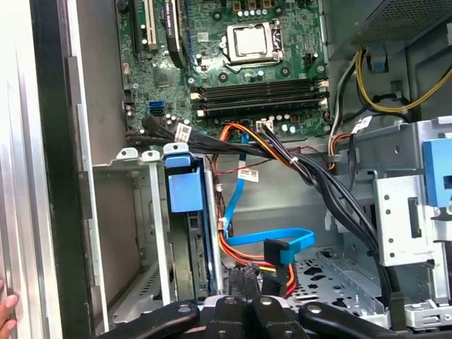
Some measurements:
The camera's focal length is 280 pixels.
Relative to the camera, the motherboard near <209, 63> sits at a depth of 13.2 in.
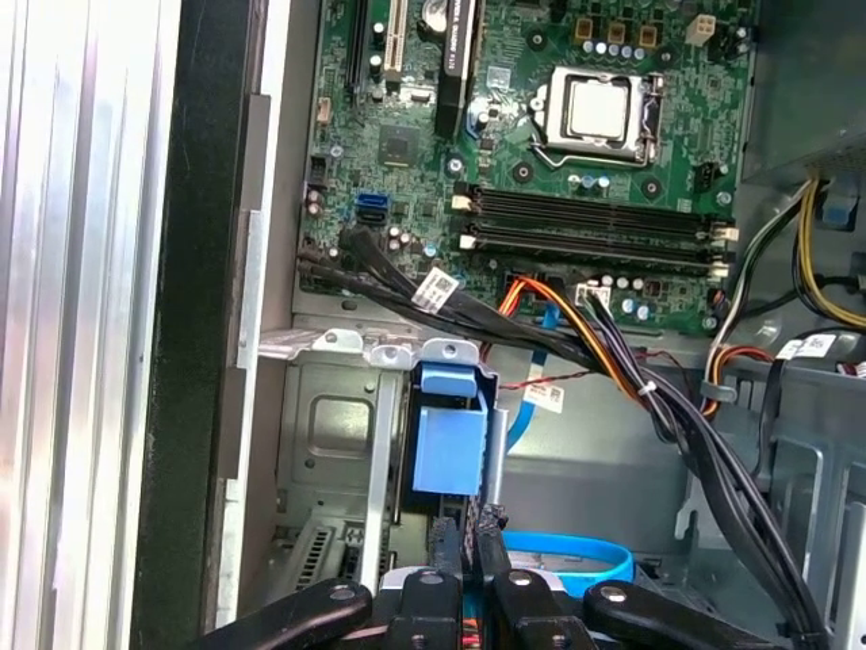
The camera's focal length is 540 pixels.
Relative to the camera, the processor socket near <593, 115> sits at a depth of 11.7 in.
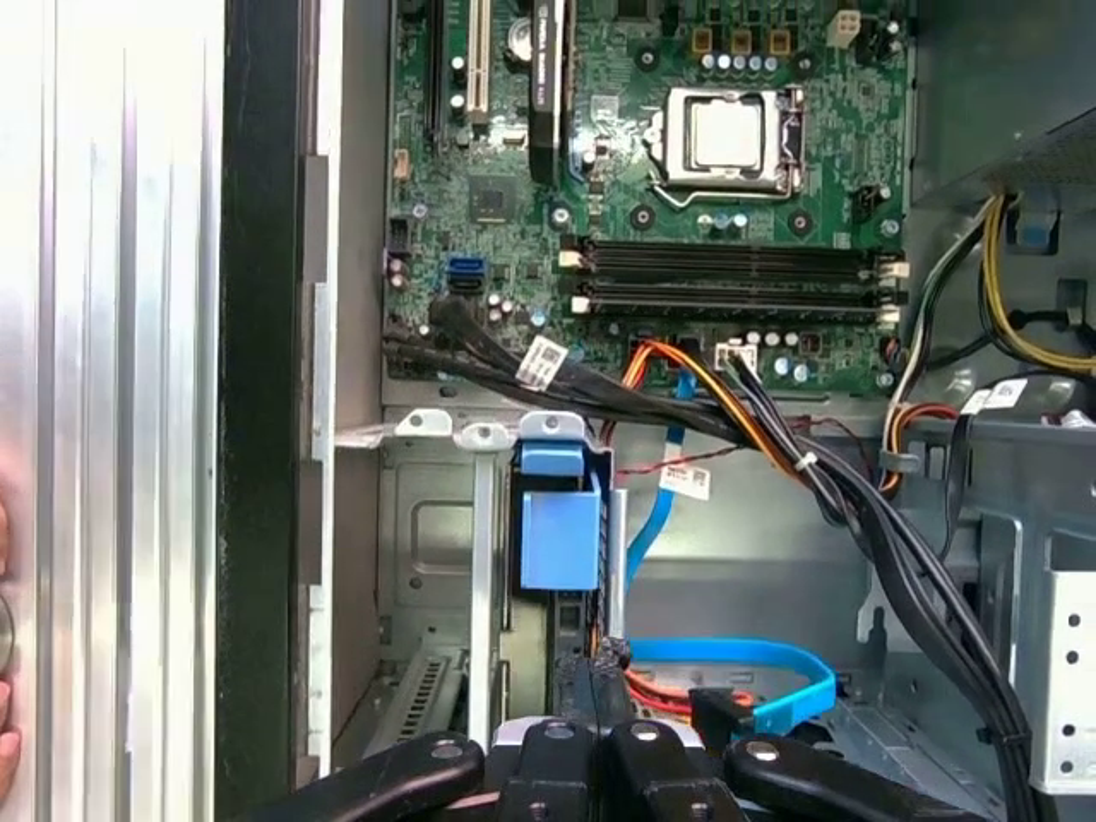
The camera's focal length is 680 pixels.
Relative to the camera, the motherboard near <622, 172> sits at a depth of 12.5 in.
